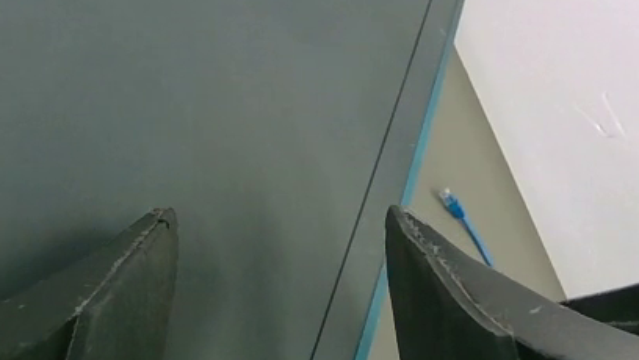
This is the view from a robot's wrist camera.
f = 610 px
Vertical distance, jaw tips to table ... 3.2 centimetres
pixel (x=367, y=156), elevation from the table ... 0.0 centimetres
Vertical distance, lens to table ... 14.7 centimetres
